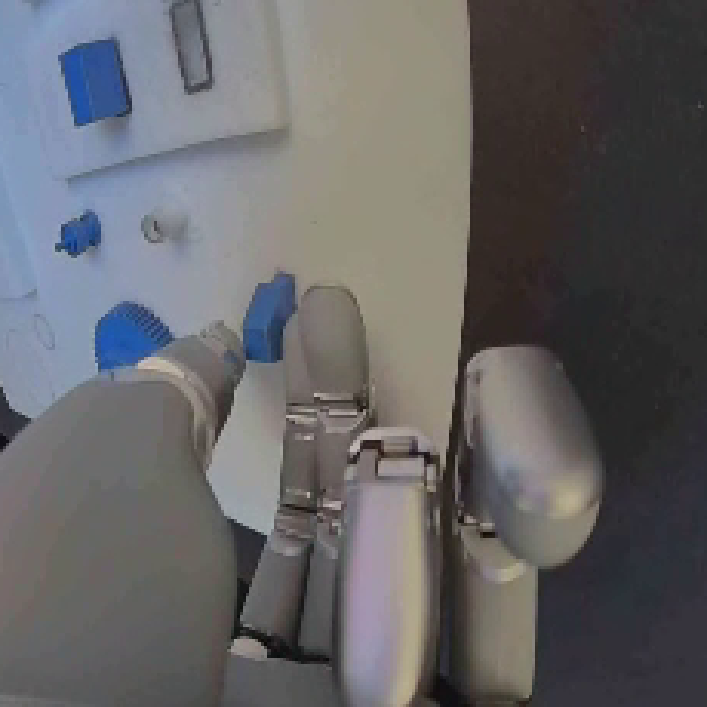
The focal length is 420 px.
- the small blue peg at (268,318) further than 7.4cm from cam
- yes
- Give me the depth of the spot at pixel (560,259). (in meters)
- approximately 0.121m
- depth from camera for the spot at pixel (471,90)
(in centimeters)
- approximately 10.7cm
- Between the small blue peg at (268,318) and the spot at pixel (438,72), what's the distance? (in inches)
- approximately 3.0in
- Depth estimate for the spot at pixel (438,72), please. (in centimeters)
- approximately 10.6cm
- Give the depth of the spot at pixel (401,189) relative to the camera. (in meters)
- approximately 0.122m
